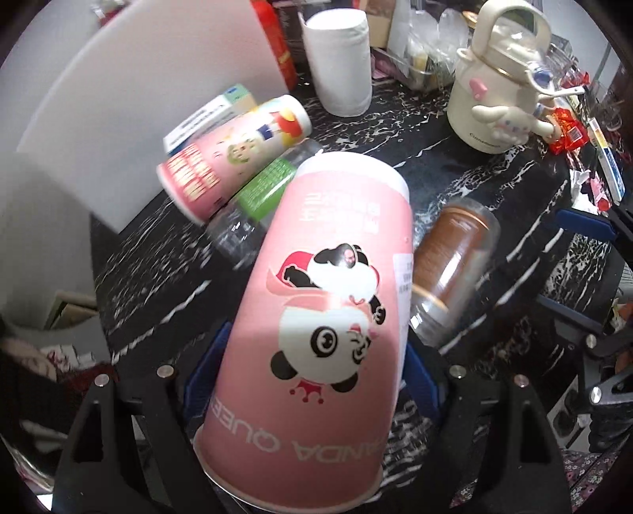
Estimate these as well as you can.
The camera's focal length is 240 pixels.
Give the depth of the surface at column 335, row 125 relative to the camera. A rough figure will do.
28 cm
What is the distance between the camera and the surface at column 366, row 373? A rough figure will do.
7 cm
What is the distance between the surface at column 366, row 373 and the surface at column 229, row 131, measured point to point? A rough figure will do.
24 cm
